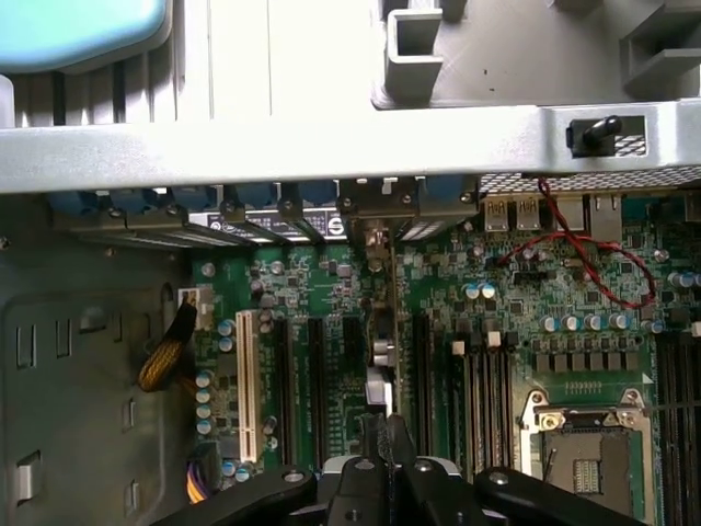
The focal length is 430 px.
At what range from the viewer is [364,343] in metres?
0.257

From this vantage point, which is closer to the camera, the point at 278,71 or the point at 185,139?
the point at 185,139

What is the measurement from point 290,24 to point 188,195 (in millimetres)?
200

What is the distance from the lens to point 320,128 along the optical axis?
0.108 m

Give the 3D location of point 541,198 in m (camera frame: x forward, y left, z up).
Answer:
(0.241, -0.108, 0.039)

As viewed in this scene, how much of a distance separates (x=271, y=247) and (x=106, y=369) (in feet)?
0.364

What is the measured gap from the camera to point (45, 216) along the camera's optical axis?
0.490ft

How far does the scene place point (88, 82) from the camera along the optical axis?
280 millimetres

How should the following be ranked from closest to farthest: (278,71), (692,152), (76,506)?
(692,152), (76,506), (278,71)

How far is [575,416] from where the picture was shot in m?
0.252

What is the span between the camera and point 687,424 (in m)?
0.251

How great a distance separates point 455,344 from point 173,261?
0.169 meters

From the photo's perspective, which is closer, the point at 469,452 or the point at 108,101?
the point at 469,452

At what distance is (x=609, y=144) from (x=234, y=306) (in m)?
0.211

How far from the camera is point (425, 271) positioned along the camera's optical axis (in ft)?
0.849

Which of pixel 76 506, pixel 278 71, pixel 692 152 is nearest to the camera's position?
pixel 692 152

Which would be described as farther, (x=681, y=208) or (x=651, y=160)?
(x=681, y=208)

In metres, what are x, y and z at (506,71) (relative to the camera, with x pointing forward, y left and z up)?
(0.274, -0.100, 0.126)

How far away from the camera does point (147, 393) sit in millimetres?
219

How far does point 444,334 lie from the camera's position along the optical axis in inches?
10.14

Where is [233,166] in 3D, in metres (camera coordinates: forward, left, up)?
(0.108, 0.029, 0.026)

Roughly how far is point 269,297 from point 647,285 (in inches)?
8.89

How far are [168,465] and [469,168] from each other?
0.740 feet
